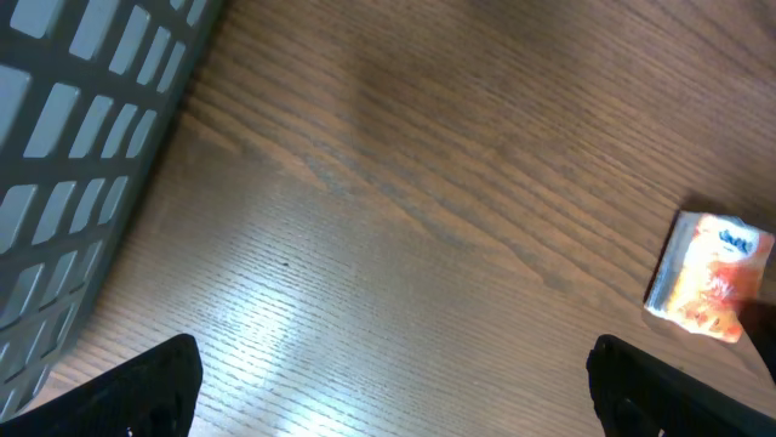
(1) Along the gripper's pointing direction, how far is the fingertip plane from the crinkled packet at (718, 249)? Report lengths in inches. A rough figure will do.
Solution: roughly 6 inches
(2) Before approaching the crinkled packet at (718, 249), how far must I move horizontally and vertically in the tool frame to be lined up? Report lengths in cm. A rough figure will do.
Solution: right: 21 centimetres; down: 6 centimetres
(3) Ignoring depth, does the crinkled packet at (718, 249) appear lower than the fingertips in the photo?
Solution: no
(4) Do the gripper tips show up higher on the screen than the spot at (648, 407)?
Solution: yes
